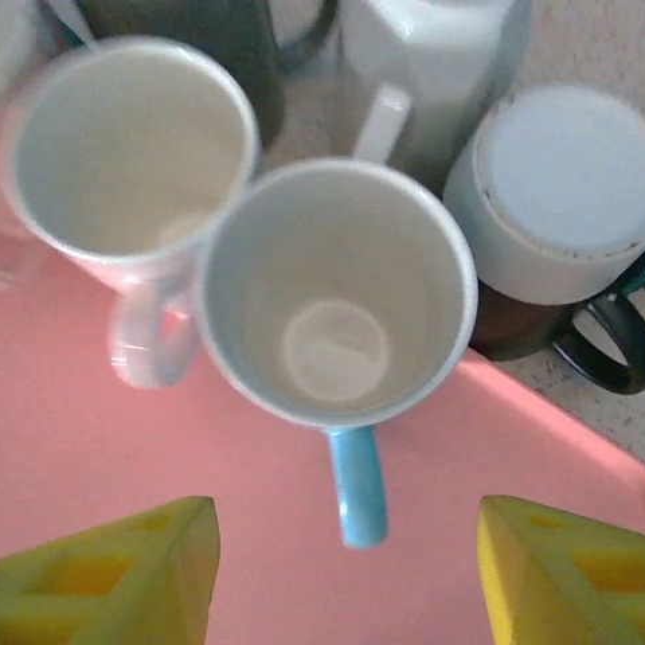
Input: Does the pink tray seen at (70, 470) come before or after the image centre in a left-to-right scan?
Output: before
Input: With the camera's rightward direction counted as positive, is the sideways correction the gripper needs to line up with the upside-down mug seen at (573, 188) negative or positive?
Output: positive
